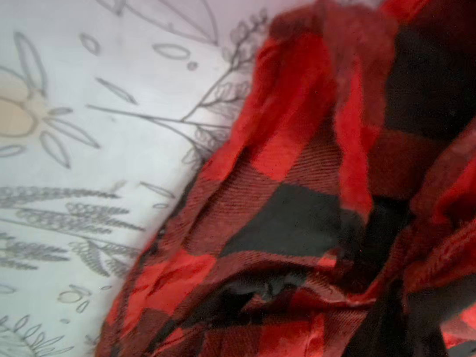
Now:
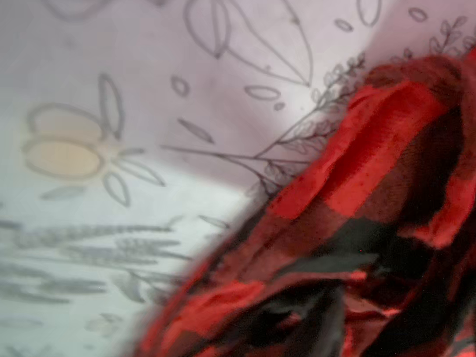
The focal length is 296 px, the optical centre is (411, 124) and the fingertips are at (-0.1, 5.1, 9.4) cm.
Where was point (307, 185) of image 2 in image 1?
[231, 148]
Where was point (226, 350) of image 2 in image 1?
[195, 331]
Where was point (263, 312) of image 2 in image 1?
[225, 292]
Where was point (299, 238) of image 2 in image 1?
[236, 205]
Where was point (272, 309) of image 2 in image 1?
[234, 289]
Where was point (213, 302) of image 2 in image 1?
[171, 277]
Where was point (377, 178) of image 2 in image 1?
[302, 141]
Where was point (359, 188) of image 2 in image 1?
[284, 151]
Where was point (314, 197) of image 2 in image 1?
[238, 159]
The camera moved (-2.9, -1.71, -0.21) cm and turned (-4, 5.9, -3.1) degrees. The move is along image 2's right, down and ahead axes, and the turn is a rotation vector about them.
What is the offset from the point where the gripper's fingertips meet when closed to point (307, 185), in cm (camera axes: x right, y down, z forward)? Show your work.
Same point in image 1: (231, 148)
Lens distortion: small
Without the rotation = (231, 148) rotated by (4, -5.9, 3.1) degrees = (186, 117)
Disparity in x = 186 - 307 = -121 px
Pixels from centre = 186 - 411 = -225 px
Depth = (focal length · move right - pixels from centre · move ahead) / disparity = (296 · (-2.9) - (-225) · (-0.21)) / (-121) = (-858.4 - 47.25) / (-121) = -905.65 / (-121) = 7.5 cm
Right of the camera = (x - centre x) · depth / focal length = (307 - 411) · 7.5 / 296 = -2.6 cm
Down from the camera = (y - centre y) · depth / focal length = (185 - 124) · 7.5 / 296 = 1.5 cm
From the fingertips = (right, down, depth) - fingertips = (-2.6, 1.5, 7.5) - (-0.1, 5.1, 9.4) = (-2.5, -3.6, -1.9) cm
If I closed now, would that point be between the fingertips? no
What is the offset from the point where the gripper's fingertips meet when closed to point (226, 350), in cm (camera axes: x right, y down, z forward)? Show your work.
Same point in image 1: (195, 331)
Lens distortion: small
Without the rotation = (195, 331) rotated by (4, -5.9, 3.1) degrees = (145, 305)
Disparity in x = 145 - 226 = -81 px
Pixels from centre = 145 - 411 = -266 px
Depth = (focal length · move right - pixels from centre · move ahead) / disparity = (296 · (-2.9) - (-266) · (-0.21)) / (-81) = (-858.4 - 55.86) / (-81) = -914.26 / (-81) = 11.3 cm
Right of the camera ≈ -7.0 cm
Down from the camera ≈ 8.1 cm
From the fingertips = (right, down, depth) - fingertips = (-7.0, 8.1, 11.3) - (-0.1, 5.1, 9.4) = (-6.9, 3.0, 1.9) cm
If I closed now, would that point be between the fingertips? no
